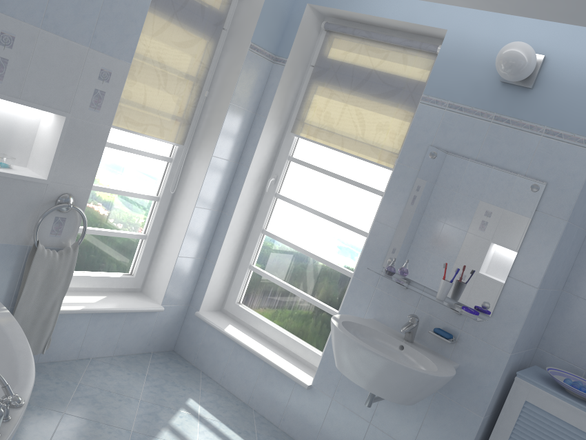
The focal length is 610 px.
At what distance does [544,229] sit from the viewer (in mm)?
2829

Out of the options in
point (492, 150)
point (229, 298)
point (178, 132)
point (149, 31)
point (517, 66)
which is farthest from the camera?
point (229, 298)

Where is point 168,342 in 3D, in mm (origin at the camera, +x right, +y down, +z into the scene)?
(-823, 810, 4029)

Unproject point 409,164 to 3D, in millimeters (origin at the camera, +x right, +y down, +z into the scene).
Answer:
(619, -294, 3249)

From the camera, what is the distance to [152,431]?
119 inches

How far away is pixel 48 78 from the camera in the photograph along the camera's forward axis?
9.08 feet

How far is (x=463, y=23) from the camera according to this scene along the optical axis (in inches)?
124

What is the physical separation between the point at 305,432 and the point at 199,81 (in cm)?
214

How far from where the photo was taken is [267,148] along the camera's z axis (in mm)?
3950

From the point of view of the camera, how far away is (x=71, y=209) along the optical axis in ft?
10.1

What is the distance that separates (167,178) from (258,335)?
1.16m

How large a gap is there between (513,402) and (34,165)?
2596 millimetres

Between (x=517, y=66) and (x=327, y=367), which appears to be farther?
(x=327, y=367)

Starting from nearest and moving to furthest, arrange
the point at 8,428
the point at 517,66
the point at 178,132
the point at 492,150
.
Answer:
1. the point at 8,428
2. the point at 517,66
3. the point at 492,150
4. the point at 178,132

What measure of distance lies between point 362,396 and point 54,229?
1821 mm

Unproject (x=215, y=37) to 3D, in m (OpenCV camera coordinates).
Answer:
(-0.46, -1.09, 3.65)

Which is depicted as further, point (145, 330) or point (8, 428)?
point (145, 330)

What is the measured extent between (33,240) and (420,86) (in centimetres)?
222

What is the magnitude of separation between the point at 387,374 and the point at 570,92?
5.04 feet

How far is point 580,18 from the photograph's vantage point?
2375mm

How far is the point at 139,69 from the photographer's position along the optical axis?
3.32 metres

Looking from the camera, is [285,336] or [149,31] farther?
[285,336]

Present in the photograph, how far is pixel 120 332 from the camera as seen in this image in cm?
366
